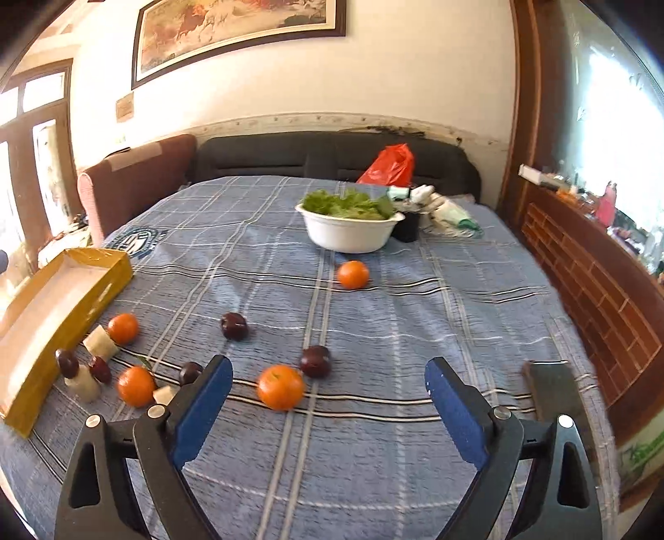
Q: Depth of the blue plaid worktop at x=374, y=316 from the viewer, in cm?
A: 26.0 centimetres
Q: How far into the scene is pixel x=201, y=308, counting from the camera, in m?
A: 0.261 metres
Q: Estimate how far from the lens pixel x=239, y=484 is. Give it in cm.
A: 12.5 centimetres
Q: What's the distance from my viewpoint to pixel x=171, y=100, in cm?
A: 135.0 centimetres
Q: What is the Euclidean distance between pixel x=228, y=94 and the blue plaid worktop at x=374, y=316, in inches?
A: 75.9 inches
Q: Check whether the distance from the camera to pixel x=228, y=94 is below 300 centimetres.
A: yep
